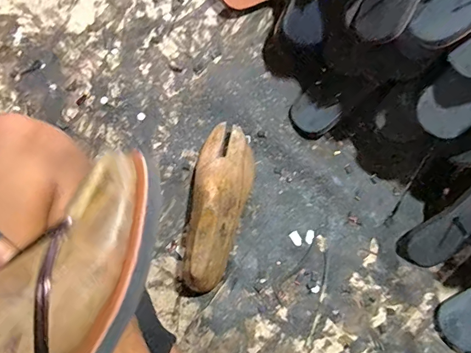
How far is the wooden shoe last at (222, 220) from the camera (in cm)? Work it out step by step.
Endpoints: (234, 125), (200, 295)
Physical size ~ 24.1 cm
Size in the image = sqrt((234 - 200)**2 + (295 - 125)**2) = 173 px
Focal length ~ 400 px
Depth = focal length * physical size / size in the image = 400 * 24.1 / 173 = 55.7 cm
